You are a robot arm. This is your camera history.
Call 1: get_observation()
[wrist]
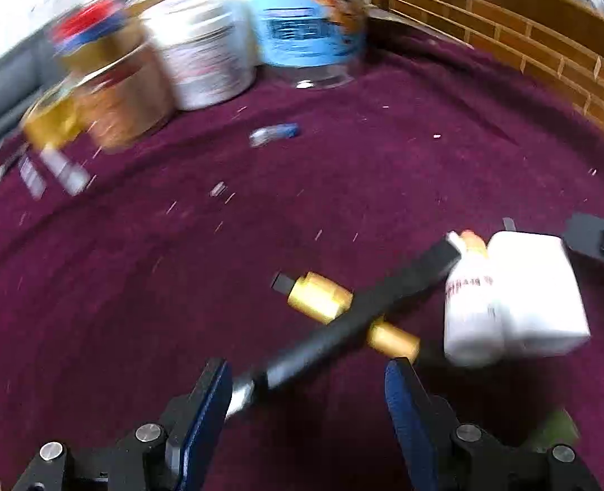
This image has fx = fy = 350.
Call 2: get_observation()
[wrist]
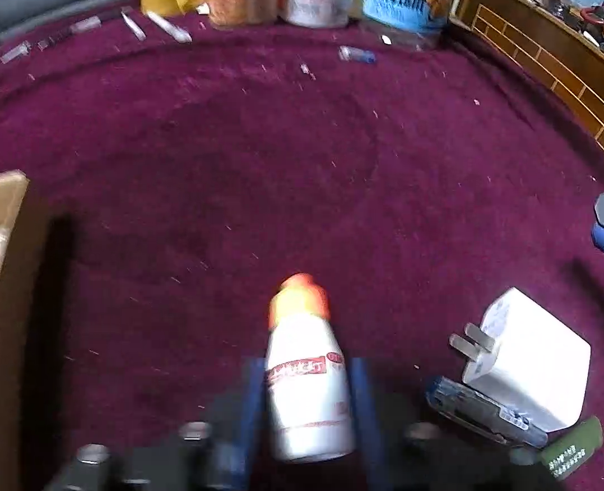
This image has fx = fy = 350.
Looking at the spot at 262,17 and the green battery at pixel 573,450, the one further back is the spot at 262,17.
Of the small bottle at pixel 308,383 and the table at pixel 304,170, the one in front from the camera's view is the small bottle.
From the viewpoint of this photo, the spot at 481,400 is 4.4 in away.
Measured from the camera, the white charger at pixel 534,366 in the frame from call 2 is 4.4 in away.
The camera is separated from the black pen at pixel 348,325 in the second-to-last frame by 5.7 in.
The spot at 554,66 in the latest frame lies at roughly 26.8 in from the camera.
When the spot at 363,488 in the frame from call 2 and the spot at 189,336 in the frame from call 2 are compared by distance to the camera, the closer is the spot at 363,488 in the frame from call 2.
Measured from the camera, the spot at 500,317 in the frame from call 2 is 5.1 in away.
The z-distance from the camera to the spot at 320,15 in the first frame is 9.2 in.
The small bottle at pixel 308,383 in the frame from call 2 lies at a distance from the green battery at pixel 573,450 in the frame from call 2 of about 5.5 in.
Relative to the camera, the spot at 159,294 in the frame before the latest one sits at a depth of 7.1 in.
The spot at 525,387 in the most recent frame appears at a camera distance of 4.2 in.
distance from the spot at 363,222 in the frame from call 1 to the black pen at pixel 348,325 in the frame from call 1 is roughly 2.8 in
